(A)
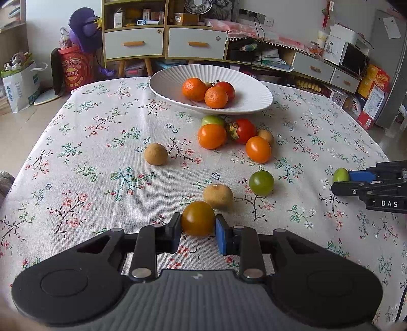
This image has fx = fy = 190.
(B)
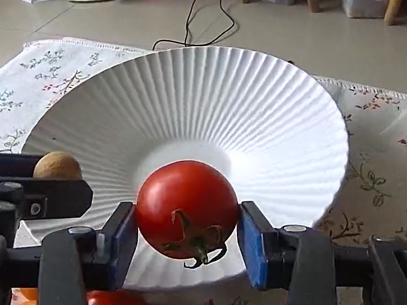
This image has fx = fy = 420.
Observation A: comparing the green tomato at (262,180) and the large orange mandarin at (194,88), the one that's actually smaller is the green tomato.
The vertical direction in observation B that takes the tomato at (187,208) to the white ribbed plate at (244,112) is up.
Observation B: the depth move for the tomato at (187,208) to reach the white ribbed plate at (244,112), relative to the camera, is farther
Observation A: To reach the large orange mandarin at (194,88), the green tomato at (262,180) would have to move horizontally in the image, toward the left.
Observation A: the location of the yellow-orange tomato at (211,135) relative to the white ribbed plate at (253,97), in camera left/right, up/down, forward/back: 8.1 centimeters left, 8.7 centimeters down and 7.6 centimeters back
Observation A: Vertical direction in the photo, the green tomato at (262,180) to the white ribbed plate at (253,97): up.
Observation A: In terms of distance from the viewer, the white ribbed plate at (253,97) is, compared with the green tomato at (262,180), farther.
